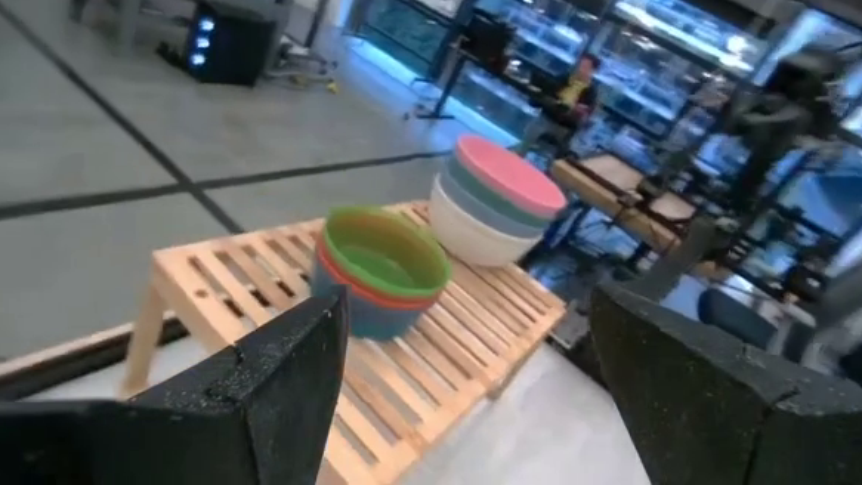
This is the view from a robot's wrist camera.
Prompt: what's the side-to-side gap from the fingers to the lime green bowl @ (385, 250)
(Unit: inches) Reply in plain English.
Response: Estimate: 2.0 inches left.

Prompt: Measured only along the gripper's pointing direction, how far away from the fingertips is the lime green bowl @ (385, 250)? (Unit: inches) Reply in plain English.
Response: Around 12.8 inches forward.

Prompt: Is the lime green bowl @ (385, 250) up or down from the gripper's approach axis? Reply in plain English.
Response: It's down in the gripper's frame.

